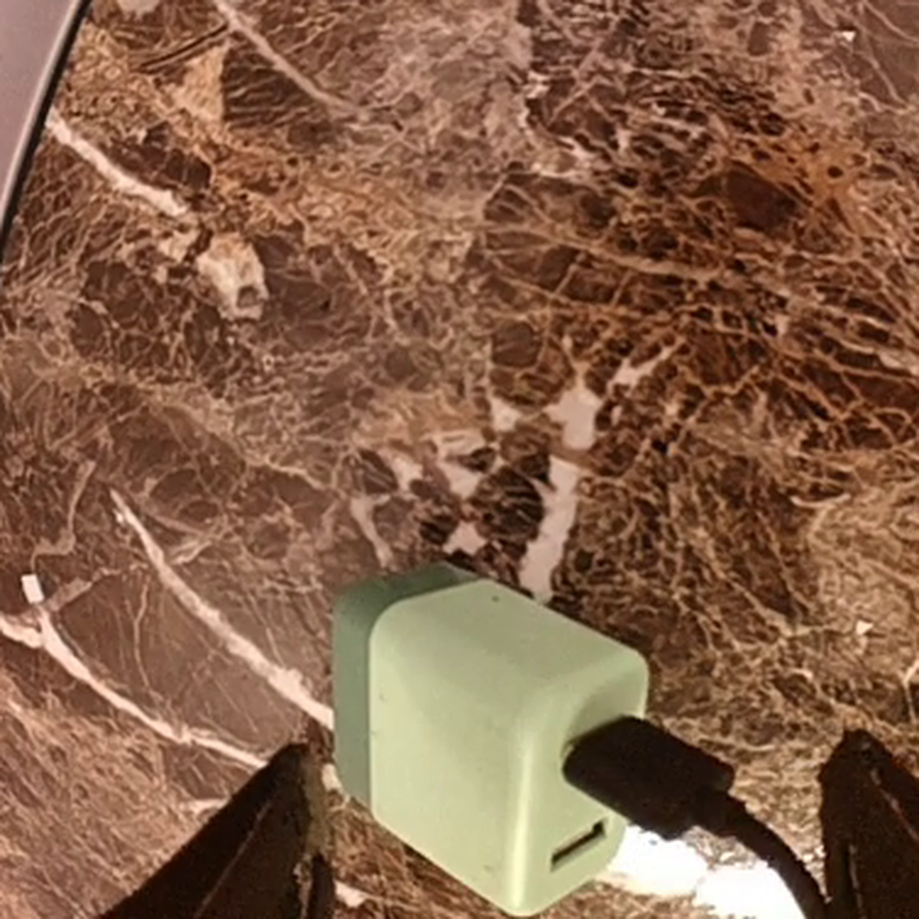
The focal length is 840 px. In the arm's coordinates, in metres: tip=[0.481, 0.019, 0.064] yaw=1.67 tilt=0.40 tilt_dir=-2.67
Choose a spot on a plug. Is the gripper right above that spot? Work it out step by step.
Plug: pixel (468, 685)
Spot straight below the gripper: (591, 736)
Offset right in the image ≈ -0.016 m
Offset up in the image ≈ 0.008 m
Image right, in the arm's axes = (cos(yaw), sin(yaw)) = (cos(1.67), sin(1.67)) = (-0.099, 0.995)
Image up, in the arm's axes = (-sin(yaw), cos(yaw)) = (-0.995, -0.099)
Move = offset right * image right + offset up * image up = -0.016 * (-0.099, 0.995) + 0.008 * (-0.995, -0.099) = (-0.006, -0.017) m
Goal = tip + move = (0.481, 0.019) + (-0.006, -0.017) = (0.475, 0.002) m
Length of the move = sqrt((-0.006)^2 + (-0.017)^2) = 0.018 m
Lined up (within 0.02 m)? 0.018 < 0.02, so yes
